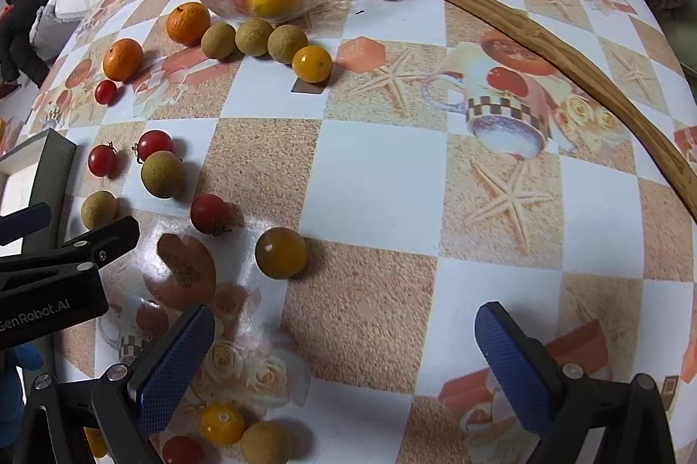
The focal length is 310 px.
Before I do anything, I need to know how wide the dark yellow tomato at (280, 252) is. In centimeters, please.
2.3
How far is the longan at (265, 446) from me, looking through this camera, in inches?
4.1
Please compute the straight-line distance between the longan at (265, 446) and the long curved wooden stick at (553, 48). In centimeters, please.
26.7
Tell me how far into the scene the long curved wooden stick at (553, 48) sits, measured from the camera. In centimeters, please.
14.2
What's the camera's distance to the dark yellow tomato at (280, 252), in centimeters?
12.5
